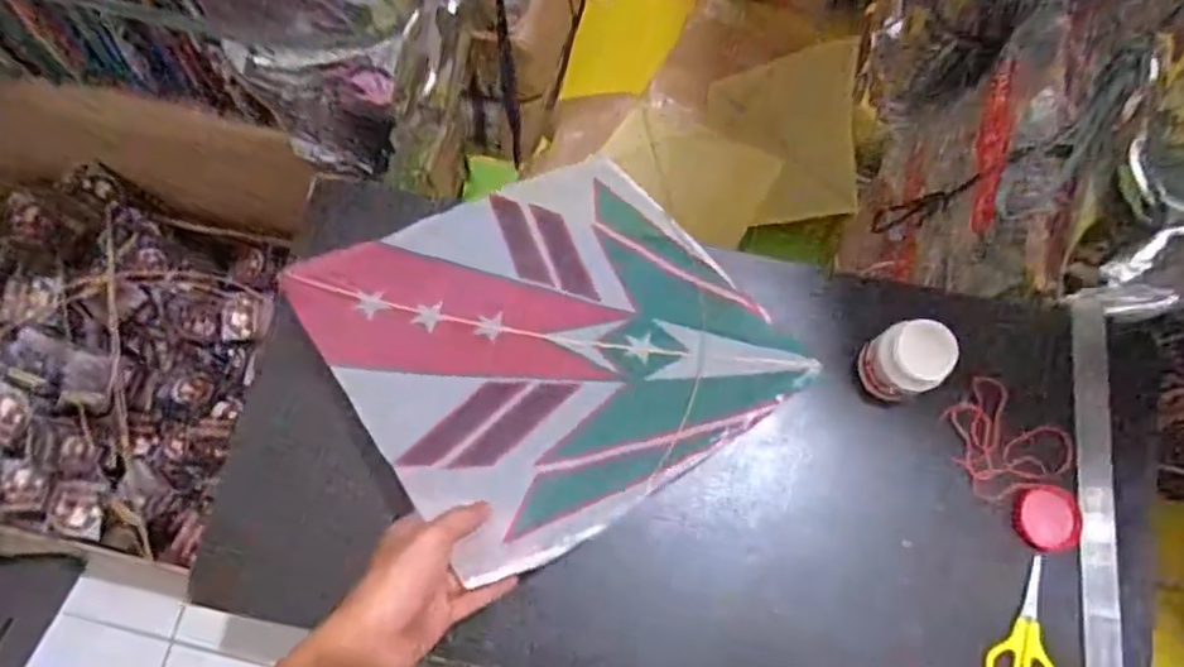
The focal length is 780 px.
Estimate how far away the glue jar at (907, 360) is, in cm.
65.7
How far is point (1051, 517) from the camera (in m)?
0.668
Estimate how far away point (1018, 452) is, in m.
0.683
